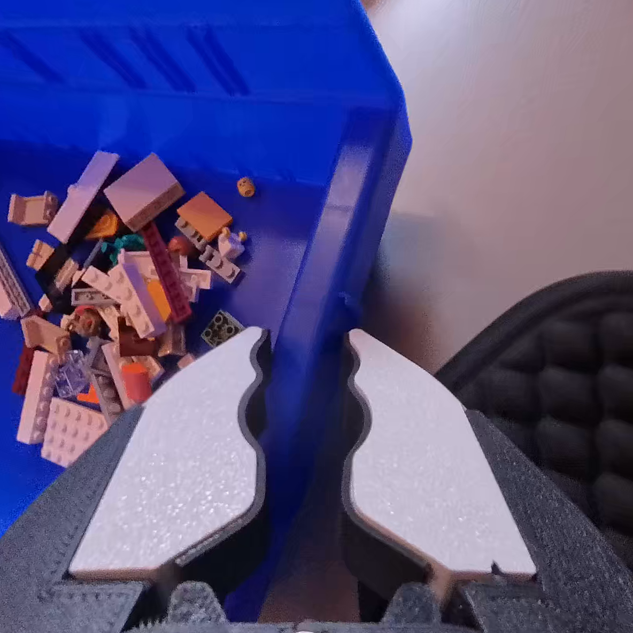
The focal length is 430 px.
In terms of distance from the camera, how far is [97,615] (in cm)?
5.2

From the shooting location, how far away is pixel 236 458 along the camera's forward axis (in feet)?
0.257

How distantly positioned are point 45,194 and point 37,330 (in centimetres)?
7.7

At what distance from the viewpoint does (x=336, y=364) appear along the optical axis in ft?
0.472

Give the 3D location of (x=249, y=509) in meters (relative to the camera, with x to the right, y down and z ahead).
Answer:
(-0.011, 0.033, 0.068)

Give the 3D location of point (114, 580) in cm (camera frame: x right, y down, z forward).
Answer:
(-2.9, 3.8, 5.7)

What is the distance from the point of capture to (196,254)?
0.685ft

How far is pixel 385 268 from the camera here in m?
0.182

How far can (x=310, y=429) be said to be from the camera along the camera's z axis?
5.39 inches

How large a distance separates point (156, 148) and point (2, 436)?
0.182 metres

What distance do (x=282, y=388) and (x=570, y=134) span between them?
5.51 inches

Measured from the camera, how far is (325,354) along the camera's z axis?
13.6 centimetres

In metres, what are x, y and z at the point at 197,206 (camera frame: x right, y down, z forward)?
(-0.056, -0.049, 0.205)

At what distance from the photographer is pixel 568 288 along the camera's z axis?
0.143 m

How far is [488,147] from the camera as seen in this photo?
178mm
